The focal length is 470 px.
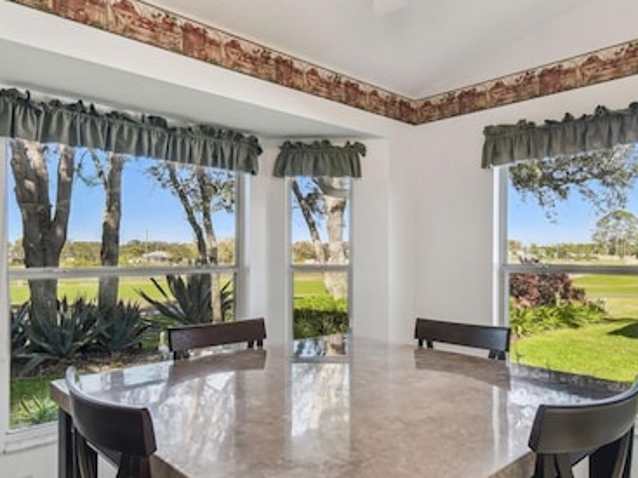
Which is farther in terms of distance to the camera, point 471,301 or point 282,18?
point 471,301

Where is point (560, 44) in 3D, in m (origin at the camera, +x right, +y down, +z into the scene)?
(1.40, -1.12, 2.71)

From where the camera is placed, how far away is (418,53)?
9.57ft

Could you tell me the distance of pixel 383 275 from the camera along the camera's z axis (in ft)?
10.6

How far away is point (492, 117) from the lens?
3016 millimetres

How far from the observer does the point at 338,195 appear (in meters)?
3.39

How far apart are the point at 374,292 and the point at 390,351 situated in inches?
50.4

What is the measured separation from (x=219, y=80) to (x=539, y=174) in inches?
77.7

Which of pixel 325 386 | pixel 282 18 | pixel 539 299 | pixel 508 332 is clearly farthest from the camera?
pixel 539 299

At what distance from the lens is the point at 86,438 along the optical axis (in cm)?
103

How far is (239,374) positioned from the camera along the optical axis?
5.31ft

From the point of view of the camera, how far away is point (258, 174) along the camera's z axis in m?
3.24

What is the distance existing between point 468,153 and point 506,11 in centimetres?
86

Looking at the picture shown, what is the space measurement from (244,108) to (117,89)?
63cm

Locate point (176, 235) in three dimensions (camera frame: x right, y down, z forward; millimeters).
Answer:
(-895, -14, 3002)

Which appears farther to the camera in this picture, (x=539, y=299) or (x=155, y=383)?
(x=539, y=299)

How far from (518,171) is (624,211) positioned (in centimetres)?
66

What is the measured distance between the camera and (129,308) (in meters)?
2.79

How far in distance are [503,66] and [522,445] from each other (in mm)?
2604

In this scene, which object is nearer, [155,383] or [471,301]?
[155,383]

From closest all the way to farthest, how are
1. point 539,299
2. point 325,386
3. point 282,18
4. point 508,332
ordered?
1. point 325,386
2. point 508,332
3. point 282,18
4. point 539,299

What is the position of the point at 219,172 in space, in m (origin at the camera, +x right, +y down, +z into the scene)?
(-0.66, -0.44, 3.20)

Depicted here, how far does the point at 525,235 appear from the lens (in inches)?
116
